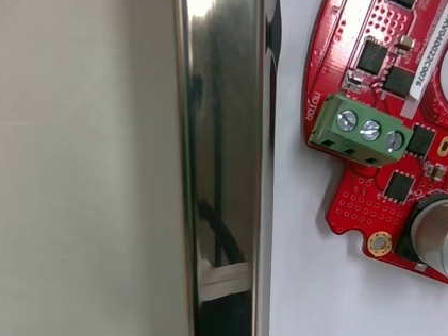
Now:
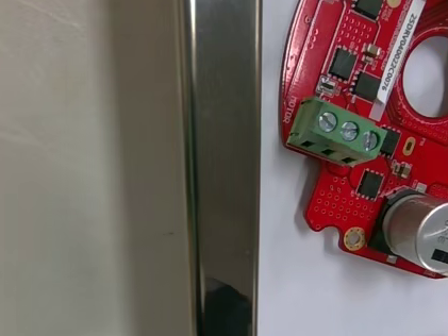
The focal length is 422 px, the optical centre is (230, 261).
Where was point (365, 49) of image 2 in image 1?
moved
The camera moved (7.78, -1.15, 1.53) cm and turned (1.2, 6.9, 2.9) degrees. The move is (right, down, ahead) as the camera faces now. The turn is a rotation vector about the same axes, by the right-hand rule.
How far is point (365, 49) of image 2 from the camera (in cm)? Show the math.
In image 1: it moved, so can't triangulate
Depth by eye ≈ 11.7 cm
